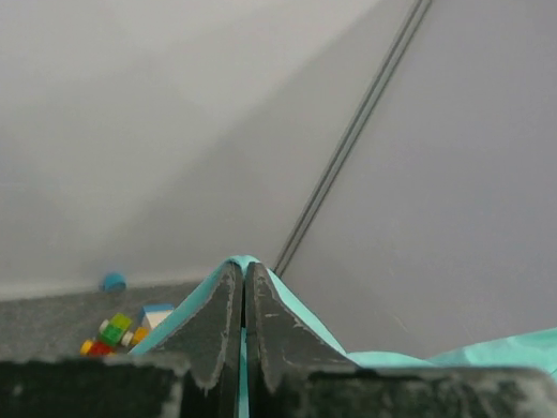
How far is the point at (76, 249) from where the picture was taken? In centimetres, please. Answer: 90.8 cm
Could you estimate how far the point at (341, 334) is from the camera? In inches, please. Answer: 45.7 in
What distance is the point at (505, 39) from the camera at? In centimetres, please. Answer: 90.1 cm
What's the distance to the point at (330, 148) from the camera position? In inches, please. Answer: 45.5 in
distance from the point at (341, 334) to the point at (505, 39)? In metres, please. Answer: 0.741 m
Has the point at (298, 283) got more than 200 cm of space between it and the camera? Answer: no
